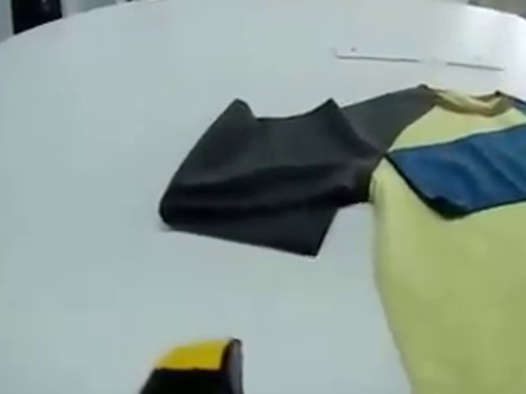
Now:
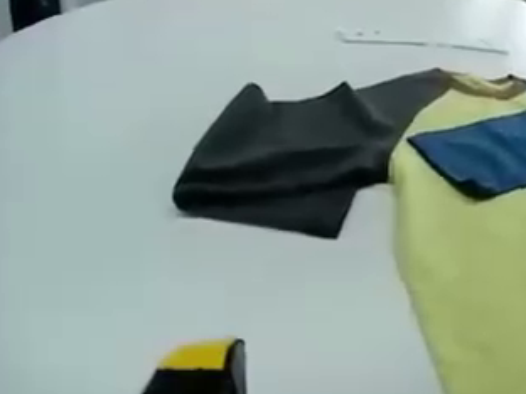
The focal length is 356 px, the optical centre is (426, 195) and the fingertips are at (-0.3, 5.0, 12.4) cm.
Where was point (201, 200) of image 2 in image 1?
[185, 216]
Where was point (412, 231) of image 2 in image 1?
[390, 250]
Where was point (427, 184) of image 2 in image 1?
[405, 202]
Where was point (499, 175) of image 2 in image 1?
[476, 193]
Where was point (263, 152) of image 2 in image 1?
[247, 169]
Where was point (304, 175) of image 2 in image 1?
[285, 193]
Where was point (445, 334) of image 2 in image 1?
[421, 352]
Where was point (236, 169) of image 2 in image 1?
[220, 185]
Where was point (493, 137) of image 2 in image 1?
[474, 154]
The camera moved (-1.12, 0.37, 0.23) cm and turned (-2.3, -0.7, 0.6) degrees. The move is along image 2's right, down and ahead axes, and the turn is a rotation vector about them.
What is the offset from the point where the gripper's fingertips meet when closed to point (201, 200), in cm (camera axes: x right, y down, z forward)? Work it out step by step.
In image 1: (185, 216)
Lens distortion: too large to triangulate
Depth ≈ 21.5 cm
Right of the camera ≈ -16.0 cm
Down from the camera ≈ 0.4 cm
From the fingertips = (right, down, depth) - fingertips = (-16.0, 0.4, 21.5) - (-0.3, 5.0, 12.4) = (-15.7, -4.6, 9.1) cm
If I closed now, would that point be between the fingertips? no
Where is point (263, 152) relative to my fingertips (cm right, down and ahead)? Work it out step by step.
In image 1: (247, 169)
Lens distortion: too large to triangulate
Depth ≈ 25.1 cm
Right of the camera ≈ -12.5 cm
Down from the camera ≈ -3.3 cm
From the fingertips = (right, down, depth) - fingertips = (-12.5, -3.3, 25.1) - (-0.3, 5.0, 12.4) = (-12.2, -8.3, 12.7) cm
If I closed now, would that point be between the fingertips? no
